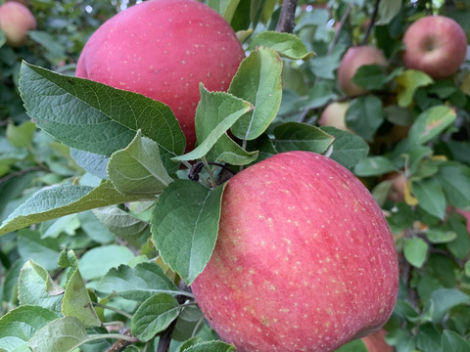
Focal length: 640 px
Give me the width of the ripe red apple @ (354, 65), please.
I'd estimate 7.3 centimetres.
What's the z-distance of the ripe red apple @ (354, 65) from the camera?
It's about 87.6 centimetres away.
